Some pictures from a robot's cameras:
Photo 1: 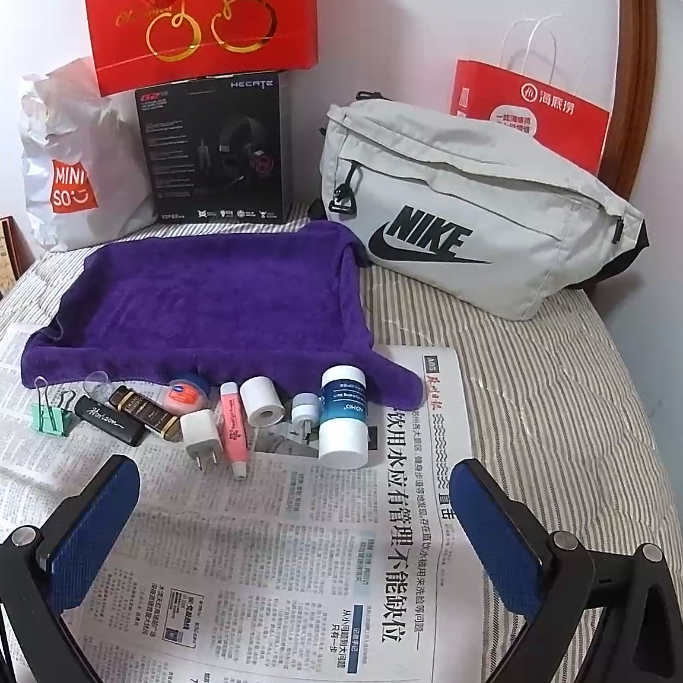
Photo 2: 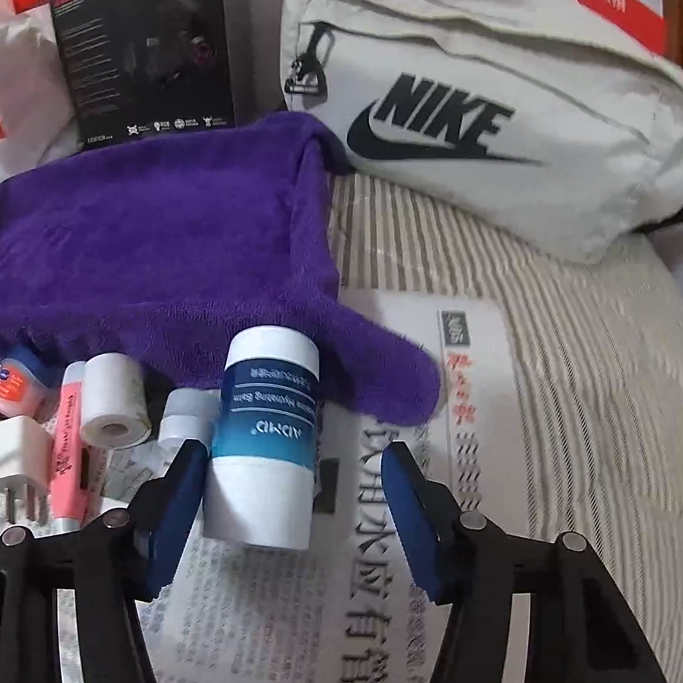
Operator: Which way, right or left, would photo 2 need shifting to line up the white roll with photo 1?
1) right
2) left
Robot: 1
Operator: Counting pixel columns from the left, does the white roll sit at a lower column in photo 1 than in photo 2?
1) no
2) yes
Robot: 1
